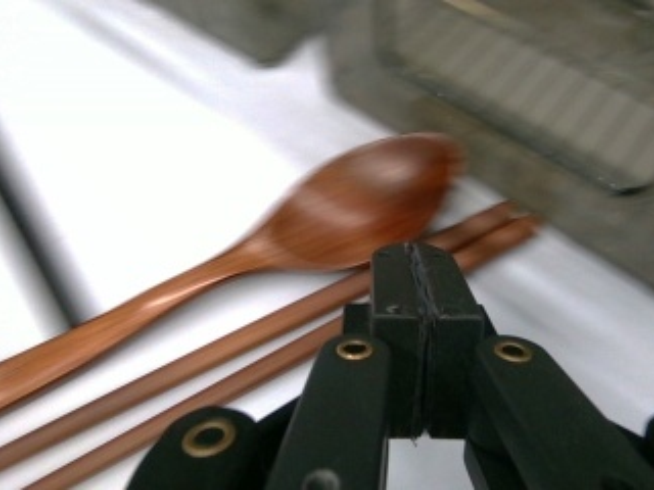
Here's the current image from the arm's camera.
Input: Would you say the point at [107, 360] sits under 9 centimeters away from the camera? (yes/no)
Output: No
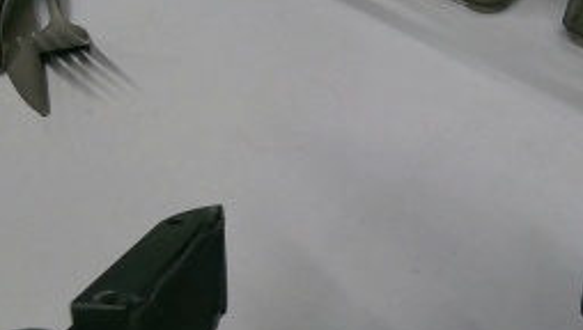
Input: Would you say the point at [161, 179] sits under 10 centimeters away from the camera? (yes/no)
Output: No
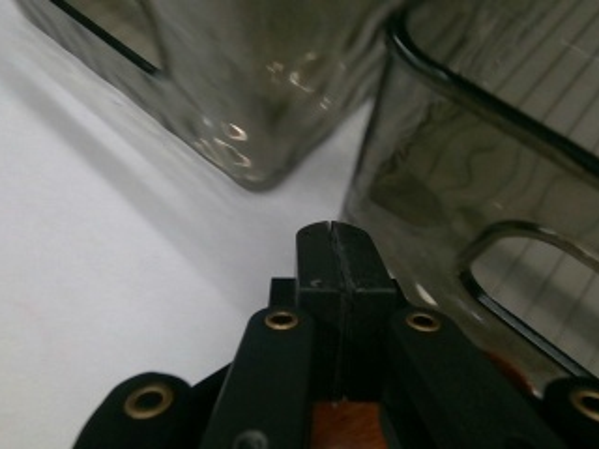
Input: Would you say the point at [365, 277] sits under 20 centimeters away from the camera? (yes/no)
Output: Yes
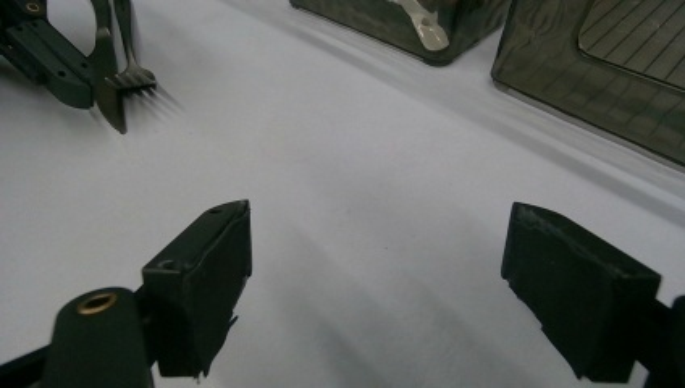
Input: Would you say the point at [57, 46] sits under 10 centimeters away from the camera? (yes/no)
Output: No
